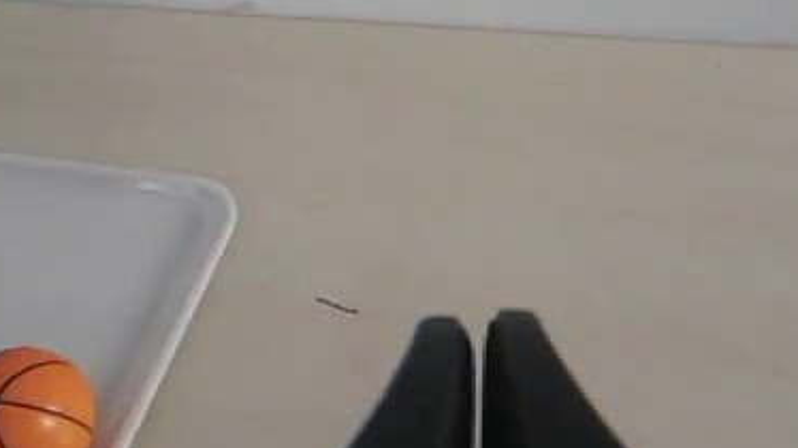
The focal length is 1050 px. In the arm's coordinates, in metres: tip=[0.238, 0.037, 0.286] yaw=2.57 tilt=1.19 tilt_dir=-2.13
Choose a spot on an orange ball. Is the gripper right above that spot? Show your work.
Orange ball: at (13, 423)
Spot straight below the gripper: below the image
Offset right in the image ~ -0.177 m
Offset up in the image ~ 0.151 m
Image right, in the arm's axes = (cos(yaw), sin(yaw)) = (cos(2.57), sin(2.57)) = (-0.841, 0.541)
Image up, in the arm's axes = (-sin(yaw), cos(yaw)) = (-0.541, -0.841)
Move = offset right * image right + offset up * image up = -0.177 * (-0.841, 0.541) + 0.151 * (-0.541, -0.841) = (0.067, -0.223) m
New position = tip + move = (0.238, 0.037) + (0.067, -0.223) = (0.305, -0.186) m
Distance to move = sqrt(0.067**2 + (-0.223)**2) = 0.233 m
Lined up (within 0.02 m)? 0.233 >= 0.02, so no
